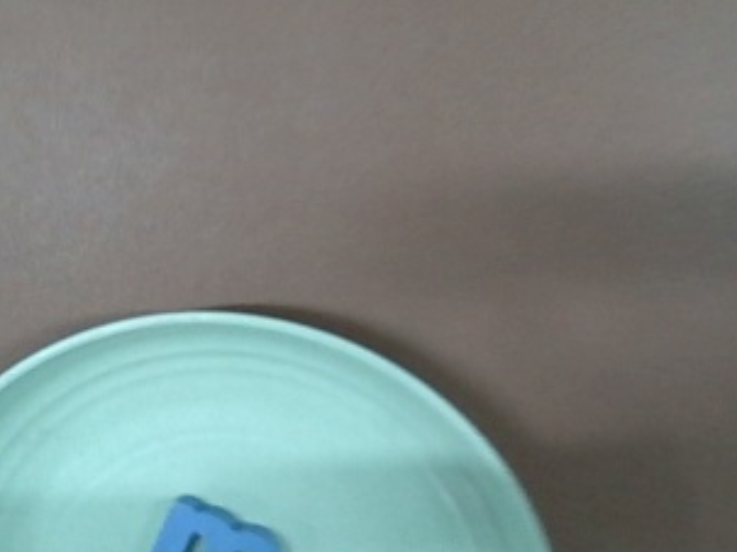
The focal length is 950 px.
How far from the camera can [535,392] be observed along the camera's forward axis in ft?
0.927

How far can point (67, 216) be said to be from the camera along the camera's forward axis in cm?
27.8

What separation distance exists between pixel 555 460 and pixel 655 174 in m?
0.088

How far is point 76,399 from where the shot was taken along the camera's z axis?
27.4 centimetres

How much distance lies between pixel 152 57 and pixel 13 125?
4.6cm

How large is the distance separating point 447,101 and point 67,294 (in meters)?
0.125

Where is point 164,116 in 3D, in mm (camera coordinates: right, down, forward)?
(-59, -46, 276)

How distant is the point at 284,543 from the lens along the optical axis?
0.282 meters

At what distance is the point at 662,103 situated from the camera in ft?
0.905

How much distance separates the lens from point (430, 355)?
282mm

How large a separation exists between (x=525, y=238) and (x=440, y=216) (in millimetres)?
26

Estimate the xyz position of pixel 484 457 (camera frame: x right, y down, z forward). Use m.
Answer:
(0.031, 0.049, 0.255)

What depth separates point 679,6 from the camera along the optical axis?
0.274 meters

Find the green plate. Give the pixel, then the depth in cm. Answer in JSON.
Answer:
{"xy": [30, 538], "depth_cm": 28.2}

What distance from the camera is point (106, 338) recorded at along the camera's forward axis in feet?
0.835
